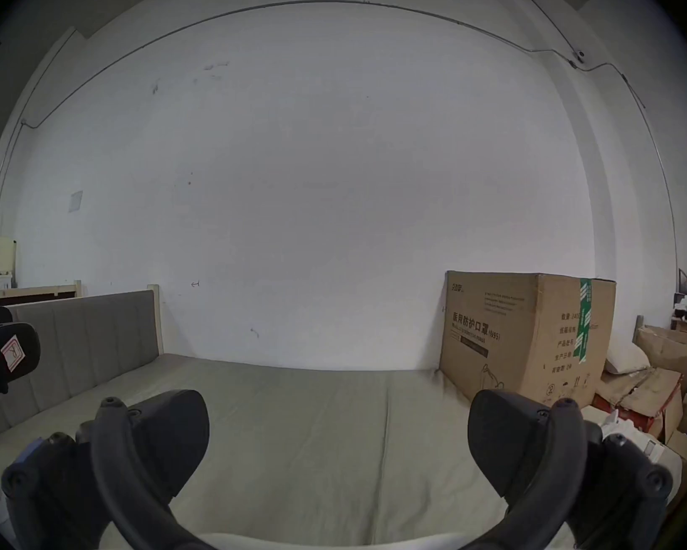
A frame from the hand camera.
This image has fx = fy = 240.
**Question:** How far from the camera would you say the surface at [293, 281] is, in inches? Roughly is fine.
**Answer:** 43

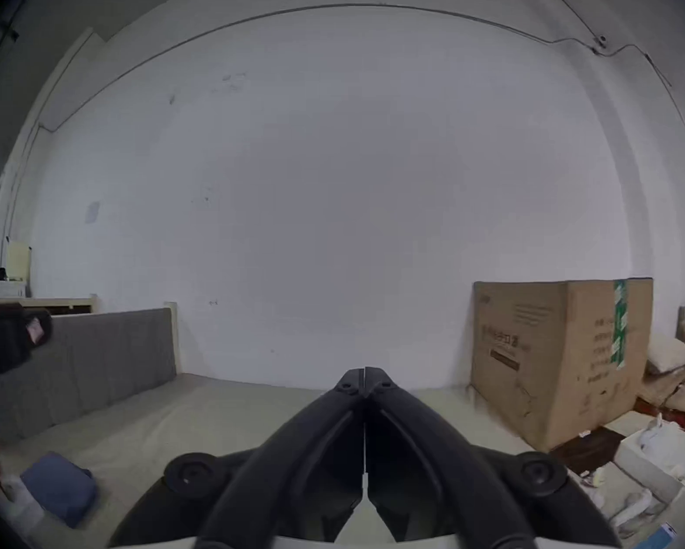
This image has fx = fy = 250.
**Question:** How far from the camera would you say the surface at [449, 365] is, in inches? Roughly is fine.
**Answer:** 42

